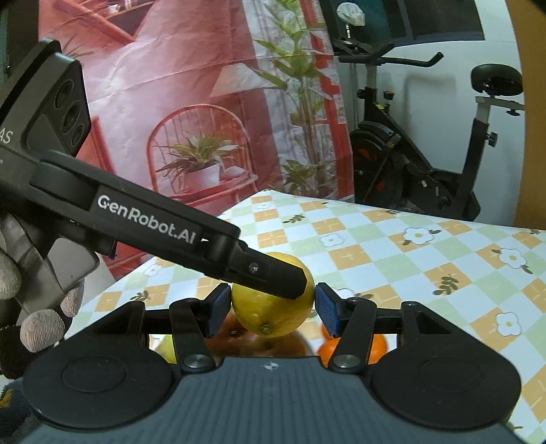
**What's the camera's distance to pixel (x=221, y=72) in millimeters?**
approximately 838 mm

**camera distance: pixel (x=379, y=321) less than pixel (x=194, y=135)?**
yes

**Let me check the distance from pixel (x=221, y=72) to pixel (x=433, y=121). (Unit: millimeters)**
approximately 1047 mm

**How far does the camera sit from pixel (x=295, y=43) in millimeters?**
approximately 899 mm

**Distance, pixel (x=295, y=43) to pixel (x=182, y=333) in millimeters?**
approximately 1175 mm

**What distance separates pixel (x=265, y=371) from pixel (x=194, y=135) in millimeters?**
approximately 961 mm

